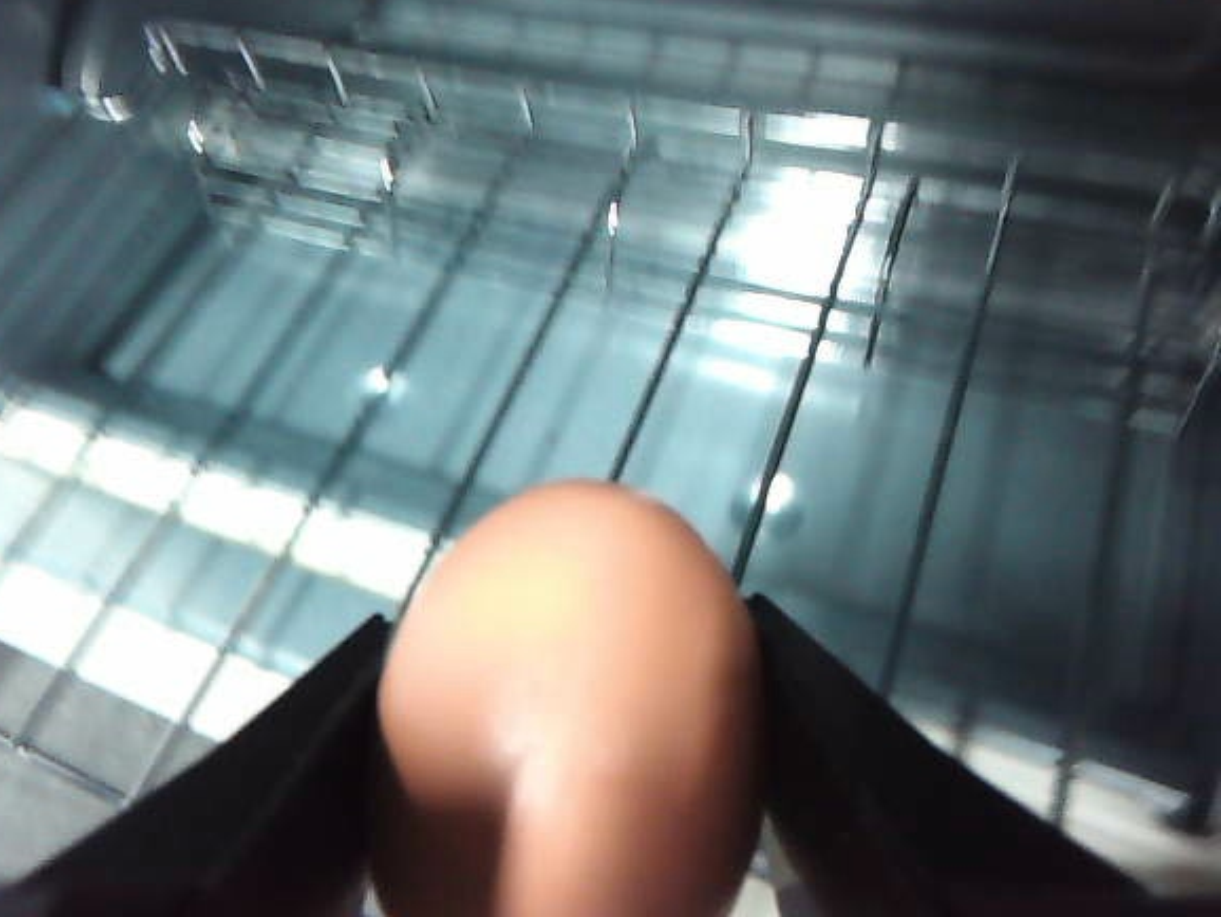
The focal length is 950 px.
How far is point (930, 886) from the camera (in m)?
0.07
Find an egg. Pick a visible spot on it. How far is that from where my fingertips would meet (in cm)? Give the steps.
Where the fingertips would meet: pixel (569, 635), depth ≈ 12.3 cm
Egg: pixel (571, 694), depth ≈ 9.0 cm
Forward = object depth - fingertip depth = 9.0 - 12.3 = -3.3 cm
Right of the fingertips ≈ 0.0 cm
Down from the fingertips ≈ -0.2 cm
Total distance = √(forward² + right² + down²) = √((-3.3)² + 0.0² + (-0.2)²) = 3.3 cm
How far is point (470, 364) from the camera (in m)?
0.25
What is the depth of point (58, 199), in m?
0.24
